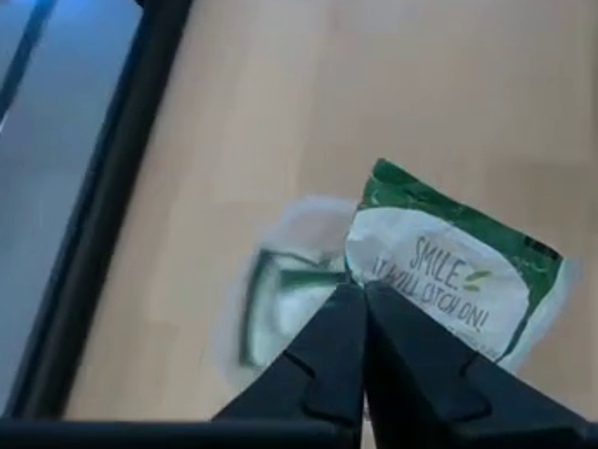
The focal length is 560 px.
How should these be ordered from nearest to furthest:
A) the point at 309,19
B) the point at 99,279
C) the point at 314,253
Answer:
the point at 314,253, the point at 99,279, the point at 309,19

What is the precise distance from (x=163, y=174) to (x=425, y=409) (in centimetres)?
27.7

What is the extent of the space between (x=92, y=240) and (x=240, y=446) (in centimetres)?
28.7

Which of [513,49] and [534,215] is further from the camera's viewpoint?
[513,49]

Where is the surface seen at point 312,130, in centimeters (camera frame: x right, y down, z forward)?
(0.8, -5.0, 30.0)

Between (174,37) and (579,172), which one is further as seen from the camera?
(174,37)

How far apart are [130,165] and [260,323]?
0.16m

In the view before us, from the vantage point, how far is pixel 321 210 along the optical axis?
0.22 meters

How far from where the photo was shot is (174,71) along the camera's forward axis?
13.80 inches

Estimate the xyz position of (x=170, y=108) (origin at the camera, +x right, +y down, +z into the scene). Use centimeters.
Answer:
(-7.8, -7.1, 34.0)

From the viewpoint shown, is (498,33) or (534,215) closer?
(534,215)

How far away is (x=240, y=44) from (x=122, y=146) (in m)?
0.09

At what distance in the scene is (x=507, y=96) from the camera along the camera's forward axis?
270 mm

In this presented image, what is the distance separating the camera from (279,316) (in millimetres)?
207

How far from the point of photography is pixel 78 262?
297mm

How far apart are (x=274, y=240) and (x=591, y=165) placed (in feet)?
0.48

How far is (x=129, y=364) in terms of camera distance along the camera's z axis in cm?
28.4

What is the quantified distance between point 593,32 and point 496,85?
53 mm

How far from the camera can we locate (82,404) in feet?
0.93

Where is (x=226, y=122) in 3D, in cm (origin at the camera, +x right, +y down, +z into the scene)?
(-4.2, -5.9, 32.2)

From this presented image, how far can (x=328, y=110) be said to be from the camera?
302mm

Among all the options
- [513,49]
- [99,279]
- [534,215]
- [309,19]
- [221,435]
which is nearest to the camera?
[221,435]

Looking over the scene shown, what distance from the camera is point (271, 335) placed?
0.676 feet
